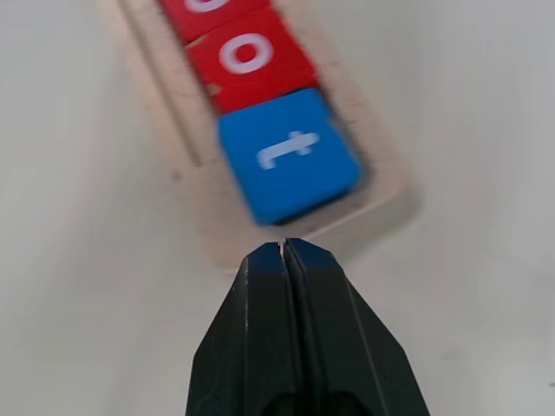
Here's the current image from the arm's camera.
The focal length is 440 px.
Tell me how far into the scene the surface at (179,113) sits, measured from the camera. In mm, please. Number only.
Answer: 135
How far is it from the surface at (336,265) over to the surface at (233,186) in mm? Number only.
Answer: 54
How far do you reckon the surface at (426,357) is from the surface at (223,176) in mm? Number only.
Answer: 74
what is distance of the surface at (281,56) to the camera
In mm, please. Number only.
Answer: 136
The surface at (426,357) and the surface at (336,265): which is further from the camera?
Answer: surface at (426,357)
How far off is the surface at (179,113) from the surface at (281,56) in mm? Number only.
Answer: 36
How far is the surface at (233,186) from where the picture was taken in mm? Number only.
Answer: 126
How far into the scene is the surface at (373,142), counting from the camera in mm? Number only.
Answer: 128
